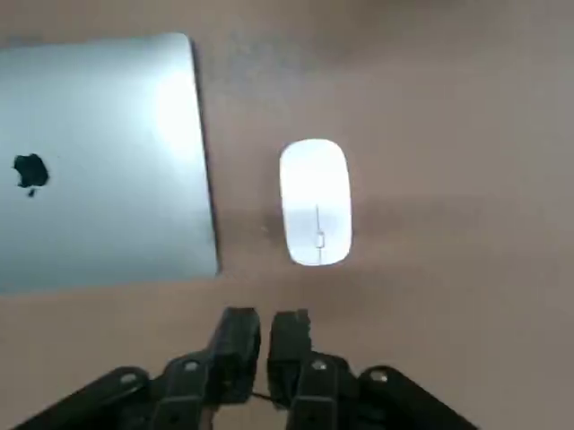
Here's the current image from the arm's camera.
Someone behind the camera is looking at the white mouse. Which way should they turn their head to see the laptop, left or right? Left
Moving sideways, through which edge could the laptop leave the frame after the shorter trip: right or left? Left
